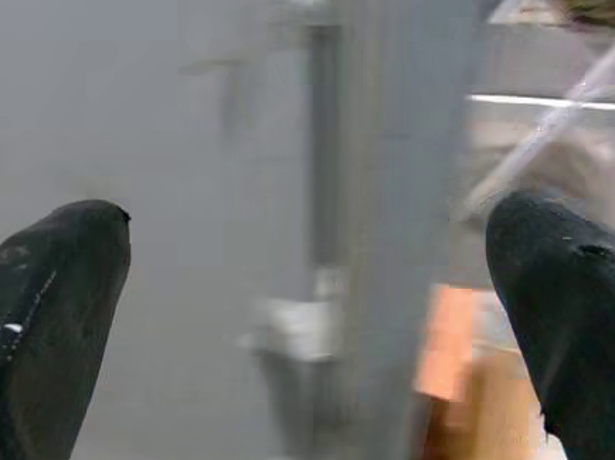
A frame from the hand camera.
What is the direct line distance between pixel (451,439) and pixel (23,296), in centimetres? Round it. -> 91 cm
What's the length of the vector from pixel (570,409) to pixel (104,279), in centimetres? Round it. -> 7 cm
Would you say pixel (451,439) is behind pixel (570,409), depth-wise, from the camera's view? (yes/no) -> yes
